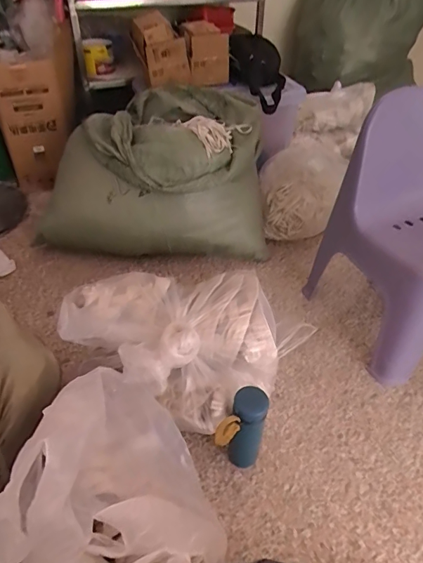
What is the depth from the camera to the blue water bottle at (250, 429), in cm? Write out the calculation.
Opposite edges: (253, 386), (240, 467)
True span across the line of sight ≈ 16.3 cm
Span in the image = √((253 - 240)² + (467 - 386)²) = 82 px
Focal length ≈ 420 px
Distance = focal length · true span / span in the image = 420 · 16.3 / 82 = 83.5 cm
